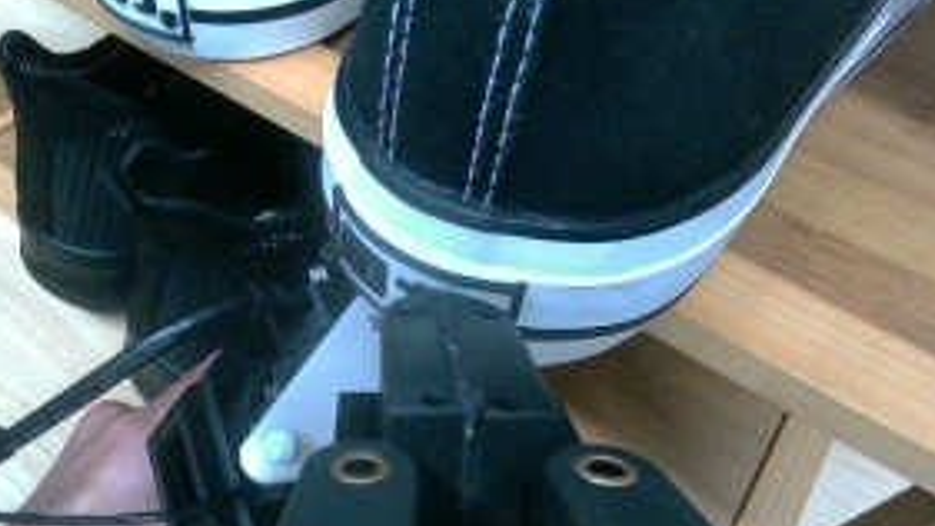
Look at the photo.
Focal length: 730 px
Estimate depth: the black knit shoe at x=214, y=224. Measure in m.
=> approx. 0.230 m
